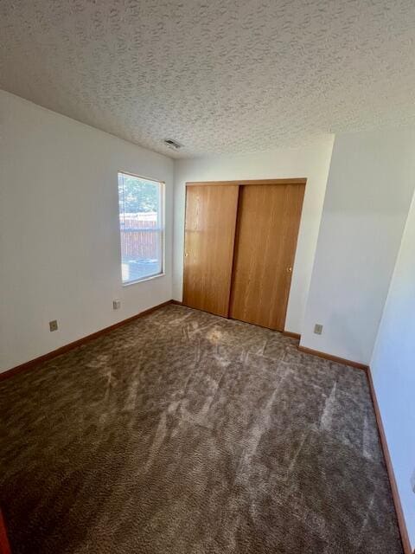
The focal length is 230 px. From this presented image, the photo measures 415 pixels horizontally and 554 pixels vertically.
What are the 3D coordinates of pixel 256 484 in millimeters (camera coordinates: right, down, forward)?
(284, 1203, 1324)

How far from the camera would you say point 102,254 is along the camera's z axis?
2754 mm

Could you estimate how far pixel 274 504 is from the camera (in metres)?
1.24

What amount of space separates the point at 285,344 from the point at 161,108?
112 inches

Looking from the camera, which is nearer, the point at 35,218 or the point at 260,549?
the point at 260,549

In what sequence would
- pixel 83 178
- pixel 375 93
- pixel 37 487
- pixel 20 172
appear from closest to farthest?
pixel 37 487, pixel 375 93, pixel 20 172, pixel 83 178

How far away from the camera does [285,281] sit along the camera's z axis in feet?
10.2

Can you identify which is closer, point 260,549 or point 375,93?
point 260,549

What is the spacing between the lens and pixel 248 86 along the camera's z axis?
5.04 ft

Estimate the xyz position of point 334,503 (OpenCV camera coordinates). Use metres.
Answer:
(0.70, 1.25, 1.26)

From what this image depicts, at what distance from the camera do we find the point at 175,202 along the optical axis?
374 cm

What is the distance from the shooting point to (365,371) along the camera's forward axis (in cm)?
248

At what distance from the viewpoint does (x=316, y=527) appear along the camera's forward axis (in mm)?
1151

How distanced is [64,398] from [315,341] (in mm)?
2611

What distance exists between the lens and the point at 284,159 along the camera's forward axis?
281 cm

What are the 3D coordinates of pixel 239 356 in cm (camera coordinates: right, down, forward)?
(37, 90, 261)

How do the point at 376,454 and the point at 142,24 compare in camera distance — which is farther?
the point at 376,454

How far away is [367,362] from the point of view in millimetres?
2504

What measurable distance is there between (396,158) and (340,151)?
0.49 metres

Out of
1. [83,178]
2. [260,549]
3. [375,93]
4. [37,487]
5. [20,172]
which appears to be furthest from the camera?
[83,178]

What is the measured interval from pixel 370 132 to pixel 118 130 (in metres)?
2.54

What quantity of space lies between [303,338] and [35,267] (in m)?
2.98

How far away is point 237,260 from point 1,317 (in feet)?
8.97
